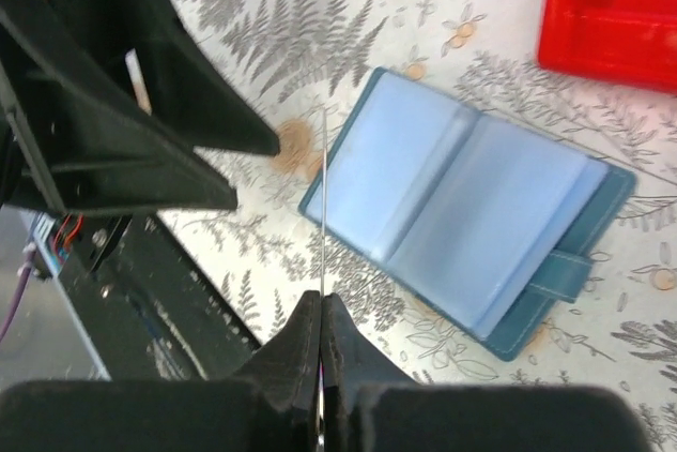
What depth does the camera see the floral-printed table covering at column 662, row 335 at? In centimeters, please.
approximately 19.3 centimeters
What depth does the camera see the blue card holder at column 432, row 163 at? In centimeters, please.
approximately 25.0 centimeters
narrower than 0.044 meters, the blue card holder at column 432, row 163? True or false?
false
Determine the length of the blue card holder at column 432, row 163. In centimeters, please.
approximately 15.8 centimeters
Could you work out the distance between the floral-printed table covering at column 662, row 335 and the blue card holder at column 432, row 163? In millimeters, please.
approximately 131 millimeters
